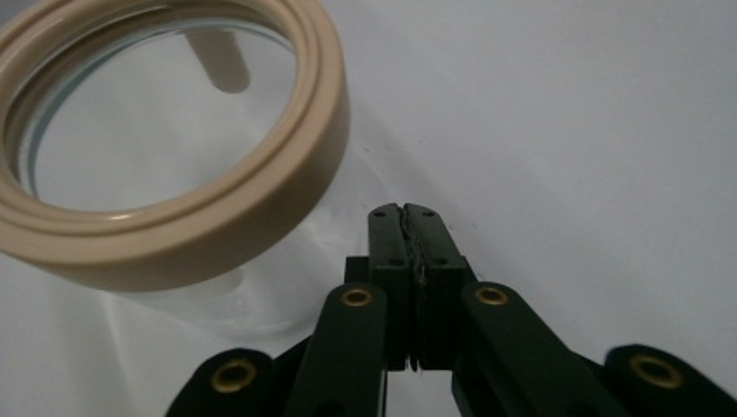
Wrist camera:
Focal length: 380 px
(1) What distance is point (713, 157) from the camera at, in centimetres? Leave out the unit.
Solution: 17.2
(2) Farther one, point (397, 390) or point (466, 98)?
Solution: point (466, 98)
(3) Distance of point (458, 19) from the lens, in centimetres? Leave out the unit.
Solution: 21.5
(4) Point (458, 19) and point (164, 308): distance, in centimetres? Leave out the unit.
Solution: 20.8
(5) what depth is point (656, 66) at
Answer in centimetres. Leave out the unit.
Solution: 19.7
(6) Determine the additional camera distance of point (710, 37) over point (164, 308). Answer in centimetres. Leave out the unit.
Solution: 5.9
(7) how far is it point (397, 390) to point (466, 98)
Answer in centimetres. Leave out the unit.
Solution: 13.8
